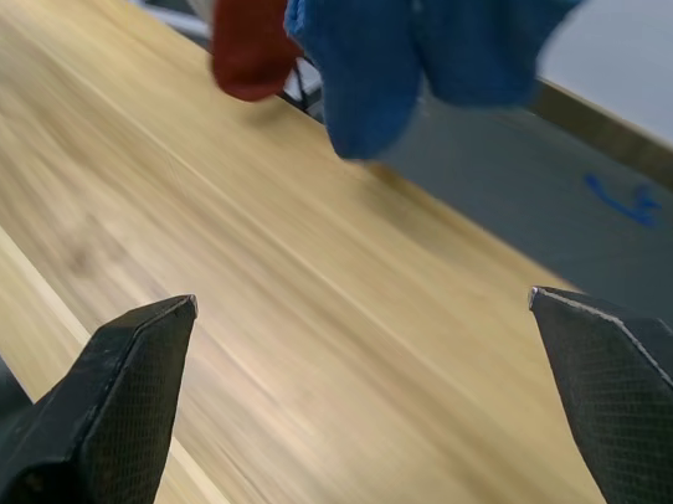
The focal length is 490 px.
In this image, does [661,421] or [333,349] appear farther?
[333,349]

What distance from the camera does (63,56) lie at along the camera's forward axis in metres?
0.456

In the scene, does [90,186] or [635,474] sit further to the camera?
[90,186]

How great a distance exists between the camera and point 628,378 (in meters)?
0.072

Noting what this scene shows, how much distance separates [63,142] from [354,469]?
0.346m

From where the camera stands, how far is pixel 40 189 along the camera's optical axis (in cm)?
37.1

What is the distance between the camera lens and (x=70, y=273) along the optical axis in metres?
0.324

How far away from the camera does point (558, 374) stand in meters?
0.097

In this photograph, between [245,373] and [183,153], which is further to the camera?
[183,153]

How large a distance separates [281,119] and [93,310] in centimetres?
19.5

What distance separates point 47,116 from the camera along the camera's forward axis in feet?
1.360

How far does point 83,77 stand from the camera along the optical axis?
0.436m

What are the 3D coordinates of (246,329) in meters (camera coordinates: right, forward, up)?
(-0.054, 0.287, -0.046)

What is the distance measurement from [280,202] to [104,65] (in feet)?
0.821

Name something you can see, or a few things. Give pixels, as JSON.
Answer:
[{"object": "red sock", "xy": [252, 21]}]

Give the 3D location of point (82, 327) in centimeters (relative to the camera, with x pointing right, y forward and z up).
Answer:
(-16.2, 30.1, -4.8)

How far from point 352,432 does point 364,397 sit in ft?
0.063

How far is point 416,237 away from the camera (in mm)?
307
